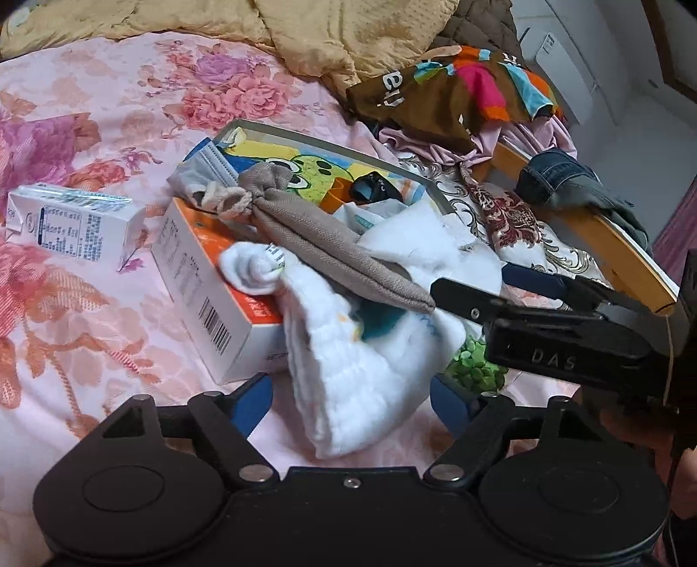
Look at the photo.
In this picture, how far from the camera is the surface at 336,329, in centimeters? Digits only.

14.9

Where along the depth axis is the surface at 399,175, counting from the camera, in centimeters? Digits only.

53.1

The surface at 196,256 and the surface at 483,121: which one is nearer to the camera?

surface at 196,256

how about the surface at 283,223, is it farther than 9.3 cm from the camera
Yes or no?

Yes.

Say whether the surface at 199,249 is located less than 10 cm from the camera that shot this. Yes or no?

No.

How far is the surface at 448,170 from where the picture was taken, in centimeters? Digits only.

62.9

